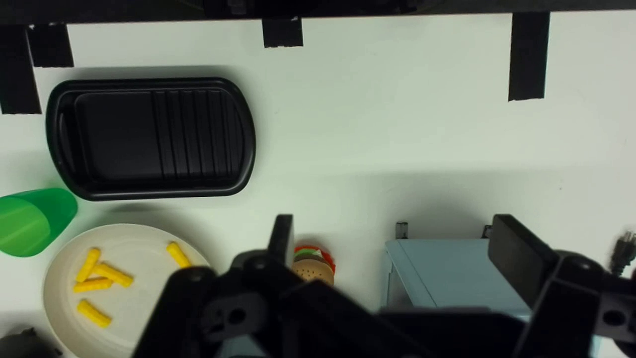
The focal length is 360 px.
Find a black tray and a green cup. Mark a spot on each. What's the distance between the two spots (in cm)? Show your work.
Black tray: pixel (151, 137), depth ≈ 48.5 cm
Green cup: pixel (38, 205), depth ≈ 42.9 cm
Offset across the image ≈ 13.7 cm
Depth offset = 48.5 - 42.9 = 5.6 cm
Distance = √(offset across the image² + depth offset²) = √(13.7² + 5.6²) = 14.8 cm
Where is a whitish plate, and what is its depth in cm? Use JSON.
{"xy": [131, 244], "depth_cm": 52.3}
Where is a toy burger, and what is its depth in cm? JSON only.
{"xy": [312, 266], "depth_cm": 49.2}
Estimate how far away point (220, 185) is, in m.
0.49
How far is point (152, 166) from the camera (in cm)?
49.6
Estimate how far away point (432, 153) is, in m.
0.51
